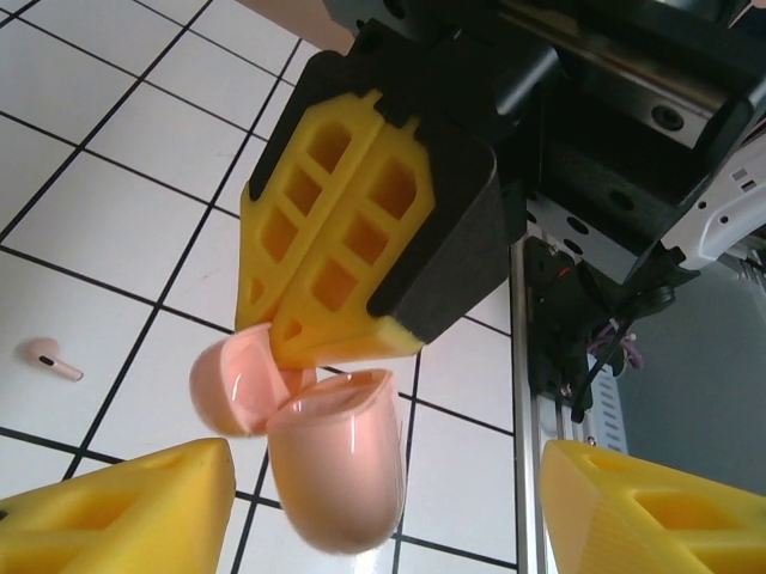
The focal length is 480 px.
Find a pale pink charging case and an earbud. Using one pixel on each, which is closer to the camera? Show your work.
Pale pink charging case: pixel (333, 431), depth ~ 8.1 cm
Earbud: pixel (41, 352), depth ~ 27.1 cm
Compare the depths: 8.1 < 27.1
Closer to the camera: pale pink charging case
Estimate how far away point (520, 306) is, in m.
0.486
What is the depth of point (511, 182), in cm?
10.9
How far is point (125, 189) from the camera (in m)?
0.349
